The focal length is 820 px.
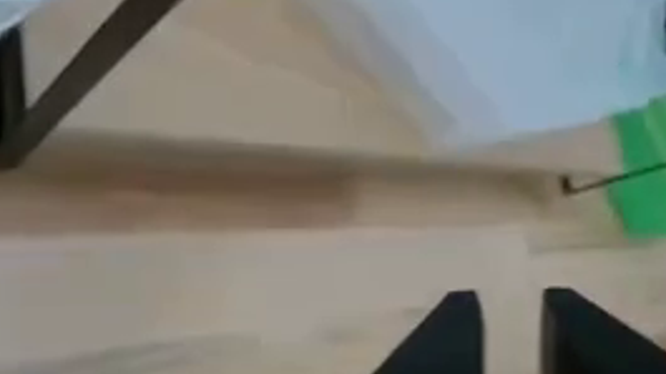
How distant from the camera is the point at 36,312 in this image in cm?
29.9

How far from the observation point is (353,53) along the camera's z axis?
1.242 feet

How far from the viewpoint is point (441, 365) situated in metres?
0.08

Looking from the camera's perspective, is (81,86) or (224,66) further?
(224,66)

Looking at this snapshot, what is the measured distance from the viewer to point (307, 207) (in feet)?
1.31

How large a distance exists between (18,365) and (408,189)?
228 mm

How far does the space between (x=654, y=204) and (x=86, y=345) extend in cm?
44.4

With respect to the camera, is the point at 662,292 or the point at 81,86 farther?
the point at 662,292

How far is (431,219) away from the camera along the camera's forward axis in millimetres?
461

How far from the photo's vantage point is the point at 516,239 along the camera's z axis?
0.51m

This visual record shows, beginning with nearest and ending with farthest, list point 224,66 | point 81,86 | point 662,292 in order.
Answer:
point 81,86
point 224,66
point 662,292

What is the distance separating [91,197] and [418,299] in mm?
187

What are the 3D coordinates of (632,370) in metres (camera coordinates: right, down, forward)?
(0.029, 0.018, 0.077)

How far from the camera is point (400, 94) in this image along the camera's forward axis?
1.262ft

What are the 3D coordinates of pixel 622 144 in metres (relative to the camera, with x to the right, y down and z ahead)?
(0.212, -0.031, 0.574)

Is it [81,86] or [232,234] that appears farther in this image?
[232,234]

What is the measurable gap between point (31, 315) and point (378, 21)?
18.5 centimetres

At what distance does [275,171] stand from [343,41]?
69 mm

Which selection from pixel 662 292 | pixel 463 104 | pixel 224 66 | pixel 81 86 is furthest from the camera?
pixel 662 292

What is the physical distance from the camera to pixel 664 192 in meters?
0.58

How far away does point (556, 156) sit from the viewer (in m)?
0.49

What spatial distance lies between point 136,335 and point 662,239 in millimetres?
492

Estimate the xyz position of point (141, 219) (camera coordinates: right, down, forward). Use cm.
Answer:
(-7.4, 1.3, 33.6)
